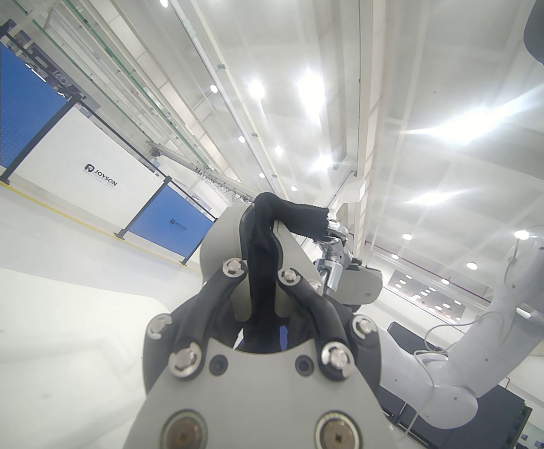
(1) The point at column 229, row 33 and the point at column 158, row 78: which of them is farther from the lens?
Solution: the point at column 158, row 78
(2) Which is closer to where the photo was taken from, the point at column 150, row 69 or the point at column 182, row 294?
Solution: the point at column 182, row 294
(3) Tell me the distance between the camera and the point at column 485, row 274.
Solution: 4.20 m
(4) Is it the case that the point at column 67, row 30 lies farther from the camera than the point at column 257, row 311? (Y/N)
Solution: Y
